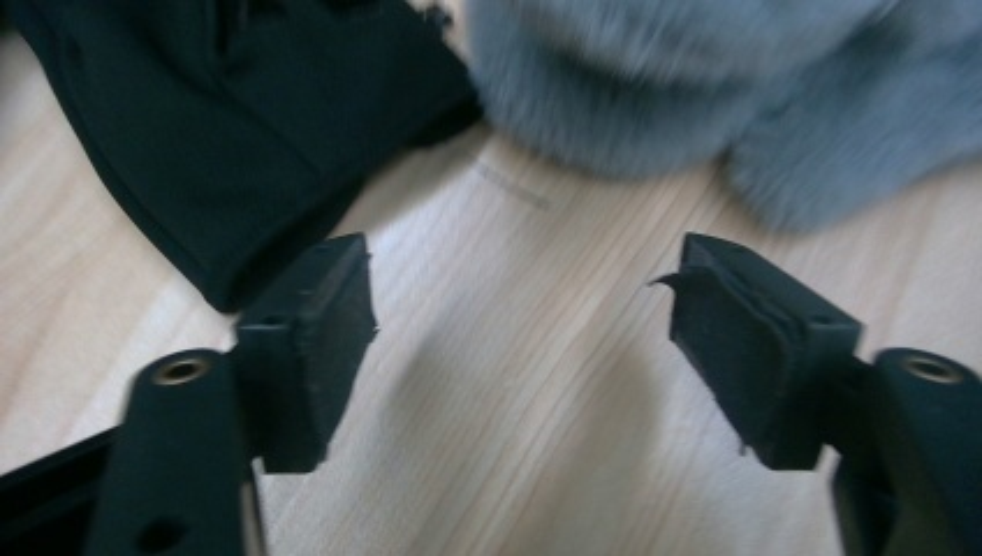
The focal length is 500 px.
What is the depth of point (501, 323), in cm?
12.1
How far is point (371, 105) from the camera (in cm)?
13.1
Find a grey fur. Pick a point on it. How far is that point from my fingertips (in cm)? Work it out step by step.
Where the fingertips would meet: at (536, 287), depth ~ 11.2 cm
Grey fur: at (878, 121), depth ~ 11.8 cm
Forward = object depth - fingertip depth = 11.8 - 11.2 = 0.6 cm
Right of the fingertips ~ 8.2 cm
Down from the fingertips ~ -3.9 cm
Distance = sqrt(forward**2 + right**2 + down**2) = sqrt(0.6**2 + 8.2**2 + (-3.9)**2) = 9.1 cm
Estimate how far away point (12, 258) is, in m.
0.131
